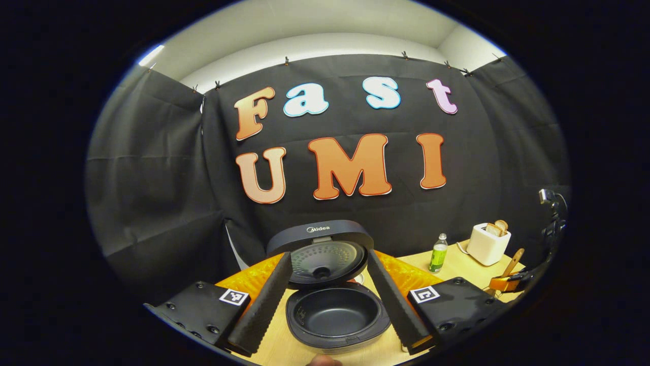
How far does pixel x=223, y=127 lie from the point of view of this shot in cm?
86.0 cm.
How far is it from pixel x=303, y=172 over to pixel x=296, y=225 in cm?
31.7 cm.
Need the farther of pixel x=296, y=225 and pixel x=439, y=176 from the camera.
Pixel x=296, y=225.
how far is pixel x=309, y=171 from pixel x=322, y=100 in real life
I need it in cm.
41.5 cm.
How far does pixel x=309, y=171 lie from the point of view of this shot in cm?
76.7 cm.
